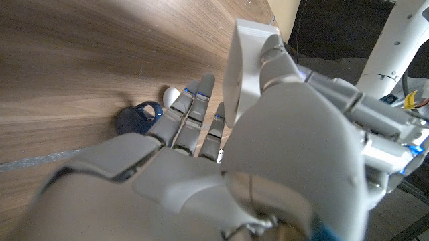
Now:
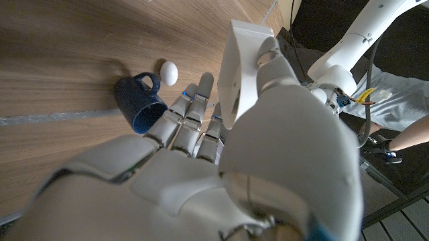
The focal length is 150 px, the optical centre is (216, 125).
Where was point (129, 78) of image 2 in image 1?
[131, 108]
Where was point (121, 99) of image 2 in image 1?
[122, 131]
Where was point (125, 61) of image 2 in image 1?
[126, 91]
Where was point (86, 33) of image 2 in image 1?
[84, 68]
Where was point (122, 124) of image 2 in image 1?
hidden
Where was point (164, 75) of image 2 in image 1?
[167, 101]
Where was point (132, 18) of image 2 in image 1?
[131, 49]
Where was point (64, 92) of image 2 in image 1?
[62, 130]
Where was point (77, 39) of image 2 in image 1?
[75, 75]
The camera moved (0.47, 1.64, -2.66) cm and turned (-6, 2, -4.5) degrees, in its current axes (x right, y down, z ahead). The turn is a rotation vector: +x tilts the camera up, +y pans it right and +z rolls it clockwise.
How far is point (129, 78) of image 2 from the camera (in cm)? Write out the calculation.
Match in image 1: (131, 108)
Lens distortion: small
With the camera's turn undone = (131, 108) rotated by (6, -2, 4.5) degrees = (124, 84)
Disparity in y = 84 − 78 = 6 px, too small to triangulate
Depth by eye ≈ 33.2 cm
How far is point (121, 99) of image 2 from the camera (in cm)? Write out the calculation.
Match in image 1: (122, 131)
Lens distortion: small
With the camera's turn undone = (122, 131) rotated by (6, -2, 4.5) degrees = (115, 107)
Disparity in y = 107 − 99 = 8 px, too small to triangulate
Depth by eye ≈ 31.2 cm
